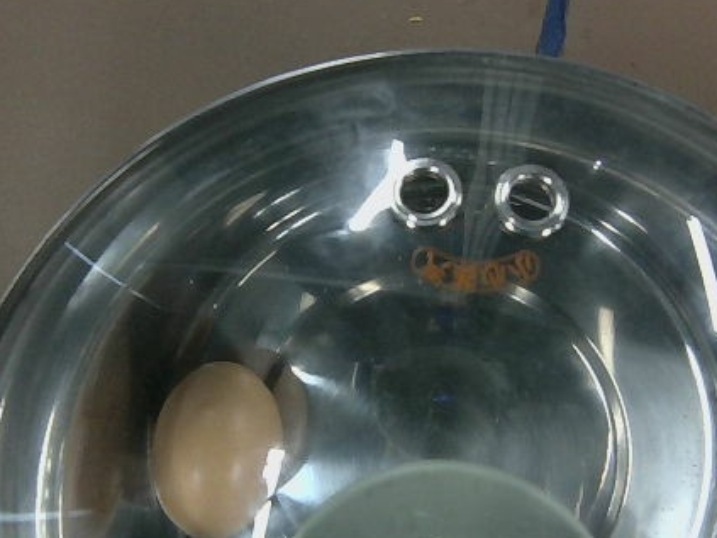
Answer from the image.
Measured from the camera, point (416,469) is 0.15 m away.
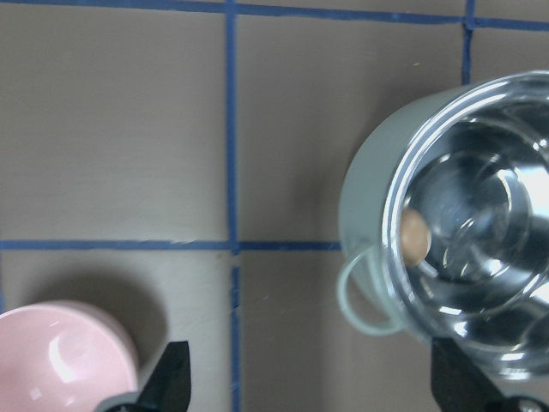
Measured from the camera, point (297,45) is 0.40 m away.
